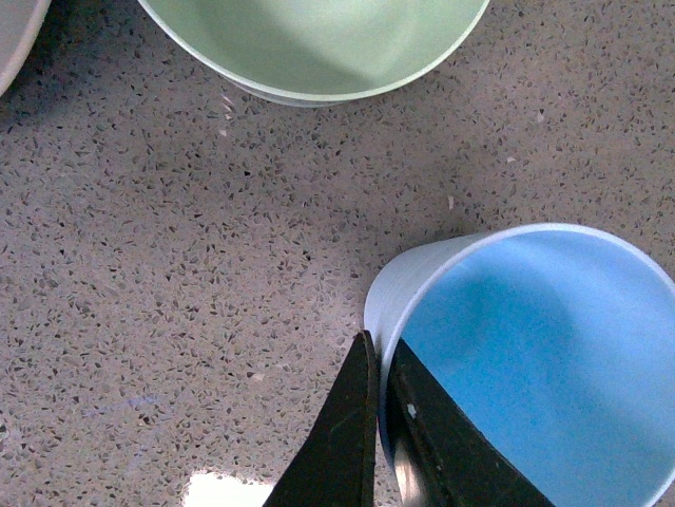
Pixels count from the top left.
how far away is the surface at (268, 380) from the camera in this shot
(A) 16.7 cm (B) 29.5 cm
A
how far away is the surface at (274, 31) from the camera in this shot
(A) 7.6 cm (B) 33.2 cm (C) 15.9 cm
C
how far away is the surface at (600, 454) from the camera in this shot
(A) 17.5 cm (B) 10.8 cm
B
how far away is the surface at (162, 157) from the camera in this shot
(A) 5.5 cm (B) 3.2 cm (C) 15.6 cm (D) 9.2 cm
C
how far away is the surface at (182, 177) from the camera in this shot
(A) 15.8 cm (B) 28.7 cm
A
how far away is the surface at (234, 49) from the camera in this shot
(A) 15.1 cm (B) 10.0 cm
A
